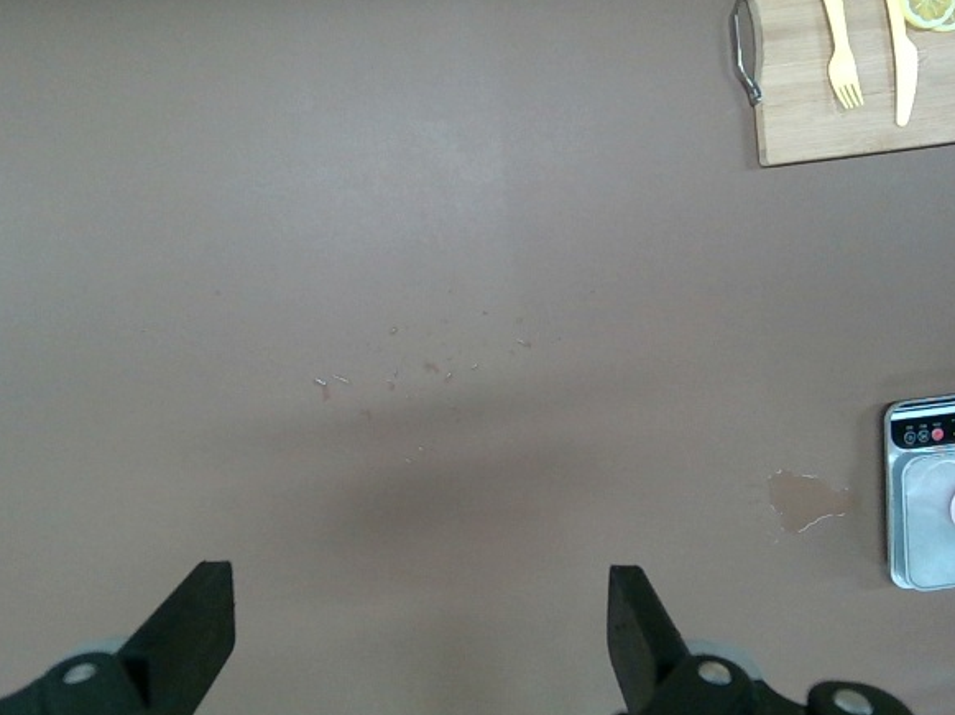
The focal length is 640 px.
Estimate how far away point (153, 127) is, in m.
0.592
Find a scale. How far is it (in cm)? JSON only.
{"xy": [936, 434], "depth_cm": 64.7}
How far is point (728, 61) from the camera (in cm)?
60.7
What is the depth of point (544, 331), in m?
0.634
